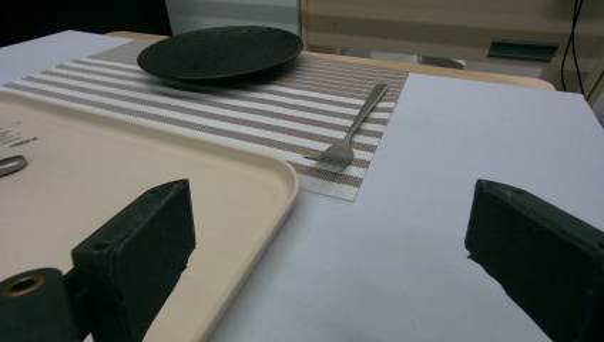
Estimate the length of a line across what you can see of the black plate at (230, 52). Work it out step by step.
True size ~ 20.1 cm
Edge pixels: (139, 64), (301, 41)
Size in pixels = sqrt((301 - 139)**2 + (64 - 41)**2) = 164 px
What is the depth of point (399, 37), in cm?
131.4
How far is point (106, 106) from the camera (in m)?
0.322
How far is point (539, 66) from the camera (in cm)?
117.1
